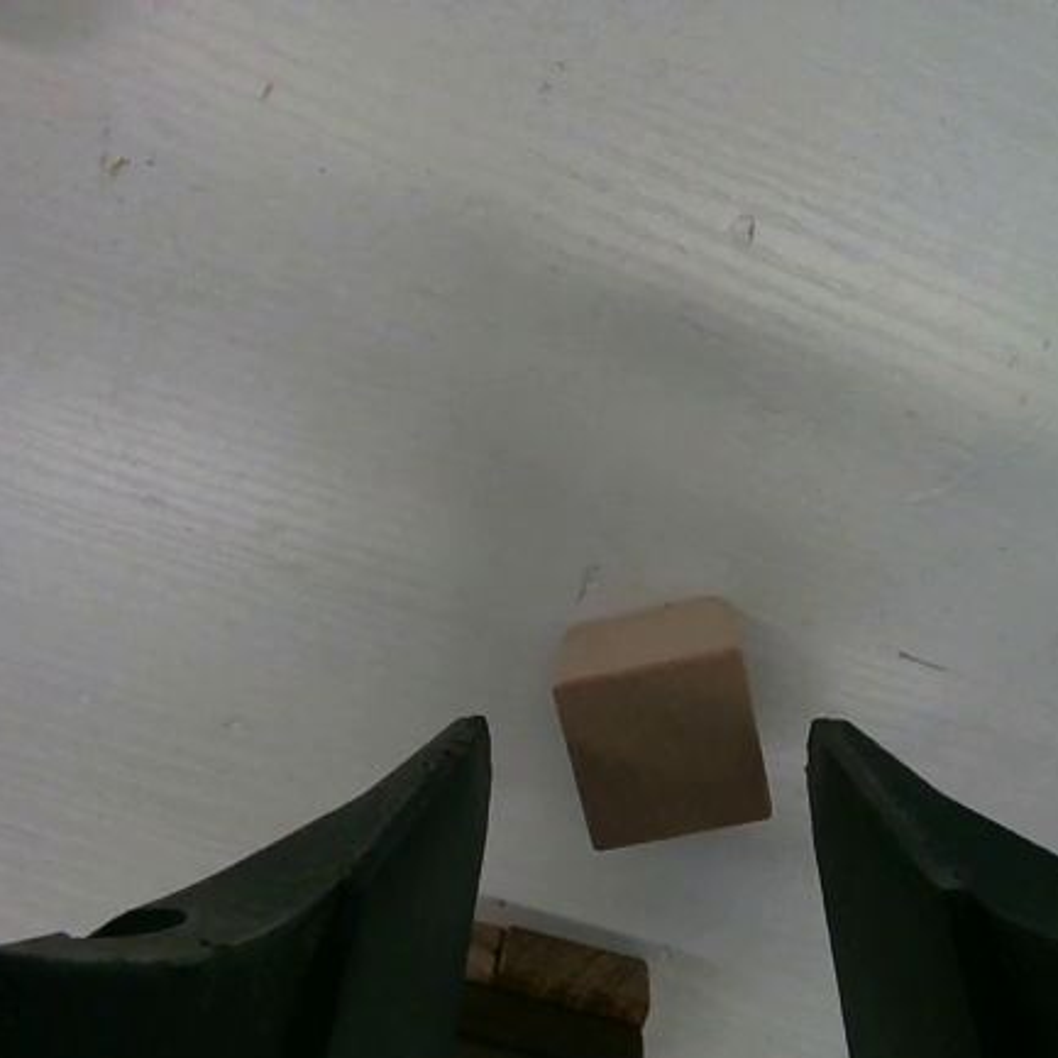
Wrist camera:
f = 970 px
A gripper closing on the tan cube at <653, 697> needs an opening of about 1.1 inches.
